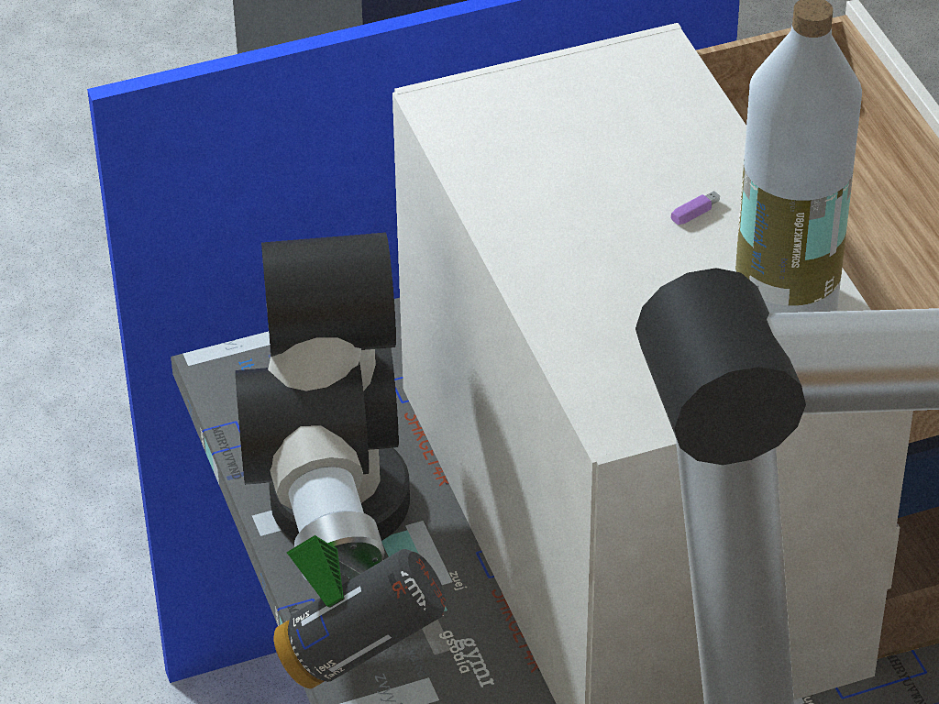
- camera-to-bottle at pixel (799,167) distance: 2.19 m
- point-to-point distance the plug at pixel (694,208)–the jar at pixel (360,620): 0.46 m
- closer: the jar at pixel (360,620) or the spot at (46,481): the jar at pixel (360,620)
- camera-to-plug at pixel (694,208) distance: 2.43 m
